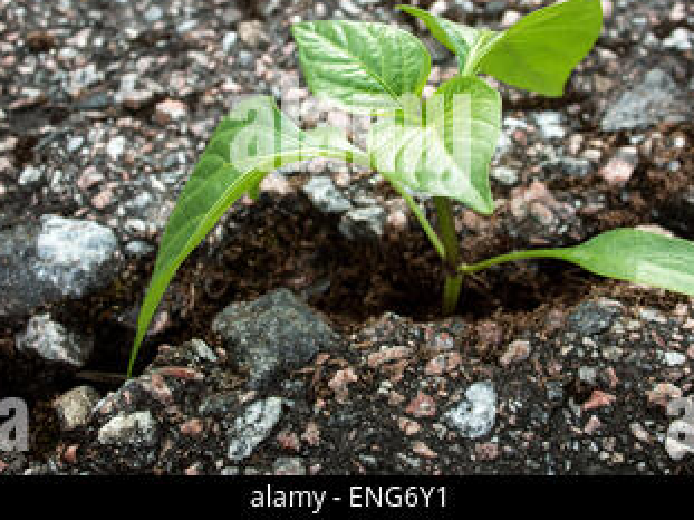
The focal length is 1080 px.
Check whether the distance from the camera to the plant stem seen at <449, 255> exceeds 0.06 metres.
Yes
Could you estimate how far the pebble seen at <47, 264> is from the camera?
Its depth is about 0.167 metres.
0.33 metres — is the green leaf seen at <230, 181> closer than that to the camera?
Yes
